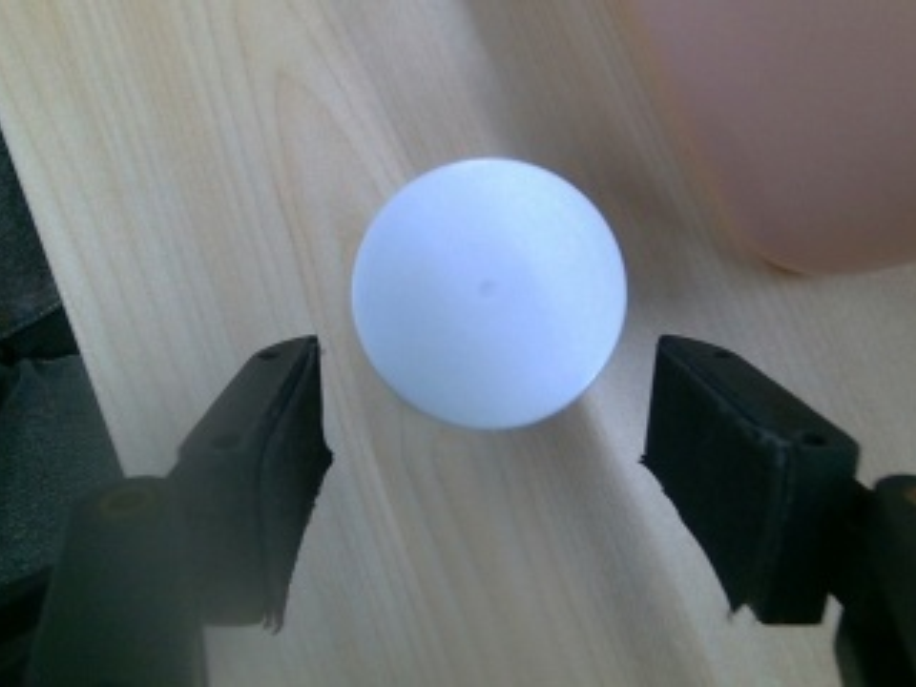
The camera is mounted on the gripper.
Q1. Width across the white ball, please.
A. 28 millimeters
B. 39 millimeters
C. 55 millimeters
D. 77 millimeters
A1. B

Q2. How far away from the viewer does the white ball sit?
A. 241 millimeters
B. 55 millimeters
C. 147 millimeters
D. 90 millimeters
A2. D

